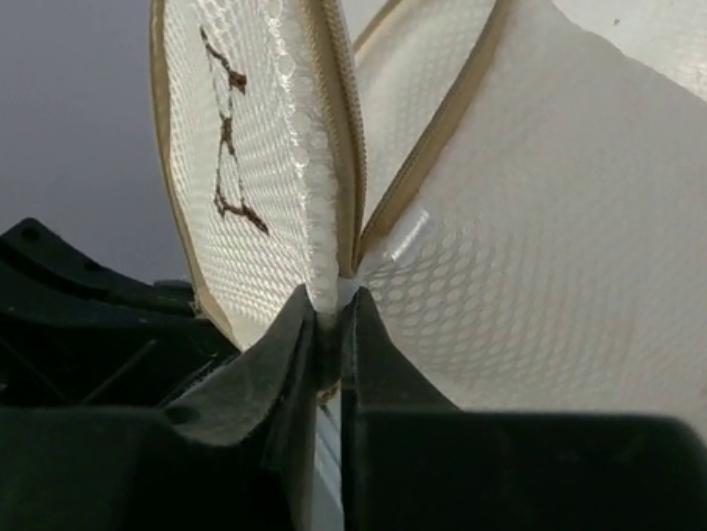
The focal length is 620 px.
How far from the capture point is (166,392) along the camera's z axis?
25.7 cm

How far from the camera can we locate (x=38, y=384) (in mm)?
253

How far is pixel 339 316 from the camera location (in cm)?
12.3

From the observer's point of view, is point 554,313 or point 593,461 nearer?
point 593,461

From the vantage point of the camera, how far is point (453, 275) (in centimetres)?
14.5

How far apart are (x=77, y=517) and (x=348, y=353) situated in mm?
71

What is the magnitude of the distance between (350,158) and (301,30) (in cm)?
2.6

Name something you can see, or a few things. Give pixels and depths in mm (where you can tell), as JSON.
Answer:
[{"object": "tan zip strip", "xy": [447, 106]}, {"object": "bag", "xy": [595, 255], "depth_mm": 157}, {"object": "small dark drawing", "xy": [228, 146]}, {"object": "lid", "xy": [244, 21]}]

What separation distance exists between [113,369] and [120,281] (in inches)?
1.51

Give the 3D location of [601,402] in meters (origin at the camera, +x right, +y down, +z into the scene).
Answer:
(0.066, 0.036, 0.166)

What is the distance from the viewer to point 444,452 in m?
0.03

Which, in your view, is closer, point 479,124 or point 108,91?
point 479,124

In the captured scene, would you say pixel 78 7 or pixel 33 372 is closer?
pixel 33 372

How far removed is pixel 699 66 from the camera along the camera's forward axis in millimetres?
264

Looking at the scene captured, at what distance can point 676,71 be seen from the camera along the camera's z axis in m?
0.27

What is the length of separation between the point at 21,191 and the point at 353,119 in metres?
0.72

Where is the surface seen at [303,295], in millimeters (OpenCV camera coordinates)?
(-11, 6, 132)

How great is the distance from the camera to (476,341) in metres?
0.15
